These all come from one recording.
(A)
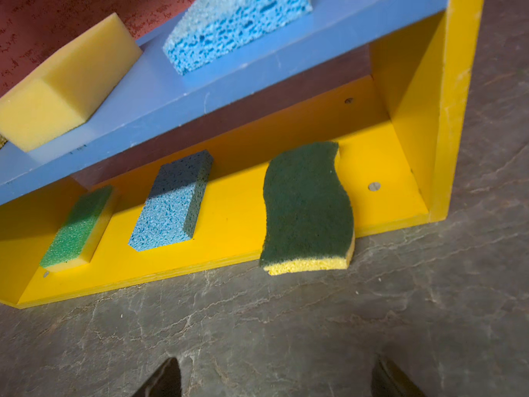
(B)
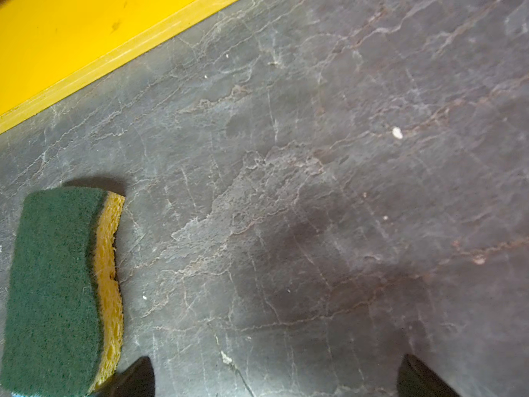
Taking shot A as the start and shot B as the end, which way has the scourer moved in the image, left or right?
left
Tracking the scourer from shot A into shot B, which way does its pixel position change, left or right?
left
